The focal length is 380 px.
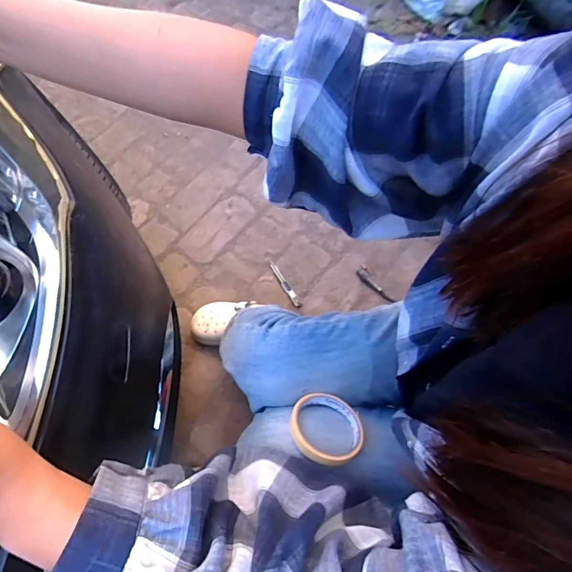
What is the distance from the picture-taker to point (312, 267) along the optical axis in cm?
100.9

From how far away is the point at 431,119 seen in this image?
0.254 m

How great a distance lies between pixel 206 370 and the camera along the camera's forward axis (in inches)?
36.83

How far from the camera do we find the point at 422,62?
25.6 centimetres

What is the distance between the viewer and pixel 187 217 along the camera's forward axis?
1078 mm

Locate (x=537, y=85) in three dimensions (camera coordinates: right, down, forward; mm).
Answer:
(144, -114, 218)

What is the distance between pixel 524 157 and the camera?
8.90 inches

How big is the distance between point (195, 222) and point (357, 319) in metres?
0.675

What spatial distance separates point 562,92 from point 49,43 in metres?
0.341

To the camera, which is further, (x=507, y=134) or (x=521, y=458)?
(x=507, y=134)

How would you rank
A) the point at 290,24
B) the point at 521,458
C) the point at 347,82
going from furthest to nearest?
the point at 290,24 → the point at 347,82 → the point at 521,458

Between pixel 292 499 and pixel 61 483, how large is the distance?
192 mm

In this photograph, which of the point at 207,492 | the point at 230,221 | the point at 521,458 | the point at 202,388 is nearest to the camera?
the point at 521,458

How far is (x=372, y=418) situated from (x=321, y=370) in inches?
4.19

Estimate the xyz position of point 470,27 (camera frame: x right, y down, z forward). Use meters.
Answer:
(0.626, -0.876, 1.295)

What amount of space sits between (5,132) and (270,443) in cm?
43.2

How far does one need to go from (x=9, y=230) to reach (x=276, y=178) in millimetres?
250

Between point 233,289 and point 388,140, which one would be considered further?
point 233,289

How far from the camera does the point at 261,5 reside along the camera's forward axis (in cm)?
139.5

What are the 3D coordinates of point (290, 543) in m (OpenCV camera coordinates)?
(0.003, 0.188, 0.279)

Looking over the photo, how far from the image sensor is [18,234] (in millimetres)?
357

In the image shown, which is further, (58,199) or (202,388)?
(202,388)

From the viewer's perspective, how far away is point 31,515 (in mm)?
241
